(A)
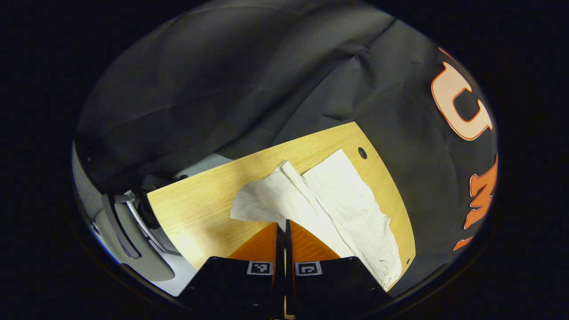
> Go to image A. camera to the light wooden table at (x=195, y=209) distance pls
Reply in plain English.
It's roughly 18.2 cm from the lens.
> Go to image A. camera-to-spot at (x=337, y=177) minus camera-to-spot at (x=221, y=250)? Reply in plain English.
18.7 cm.
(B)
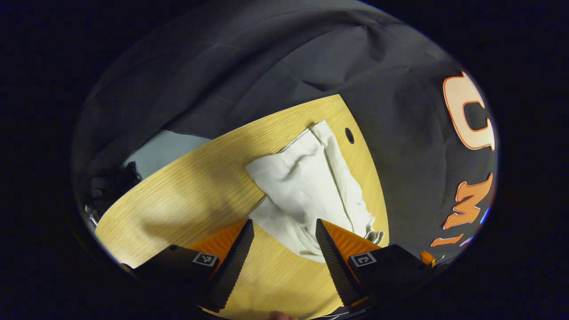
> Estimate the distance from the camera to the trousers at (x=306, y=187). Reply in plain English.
It's roughly 20.3 cm from the lens.
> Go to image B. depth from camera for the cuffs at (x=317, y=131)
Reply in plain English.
Approximately 24.4 cm.
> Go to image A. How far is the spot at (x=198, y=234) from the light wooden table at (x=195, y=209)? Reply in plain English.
It comes to 4.7 cm.
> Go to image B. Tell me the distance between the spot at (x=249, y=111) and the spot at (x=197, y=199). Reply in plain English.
Close to 45.3 cm.
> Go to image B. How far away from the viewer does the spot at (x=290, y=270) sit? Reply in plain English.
It's roughly 14.2 cm from the lens.
